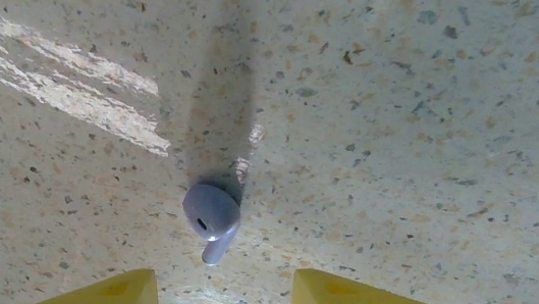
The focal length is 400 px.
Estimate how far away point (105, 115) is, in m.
0.109
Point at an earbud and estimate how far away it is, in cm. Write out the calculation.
Position in the image: (212, 211)
Opposite edges: (194, 228), (240, 211)
Span in pixels = sqrt((240 - 194)^2 + (228 - 211)^2) = 49 px
Real span ≈ 1.4 cm
Depth = focal length * real span / span in pixels = 400 * 1.4 / 49 = 11.4 cm
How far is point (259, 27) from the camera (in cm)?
9.2
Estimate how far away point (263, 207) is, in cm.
12.2
